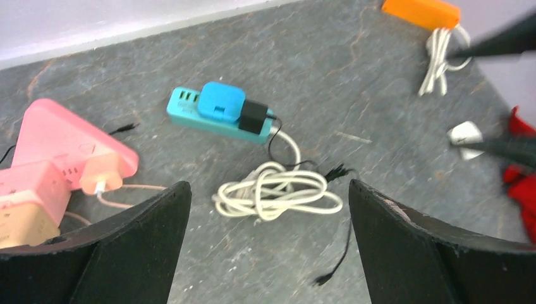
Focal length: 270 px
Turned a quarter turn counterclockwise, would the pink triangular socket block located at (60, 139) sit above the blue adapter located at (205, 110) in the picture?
No.
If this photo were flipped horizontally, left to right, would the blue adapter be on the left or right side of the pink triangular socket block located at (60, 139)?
Left.
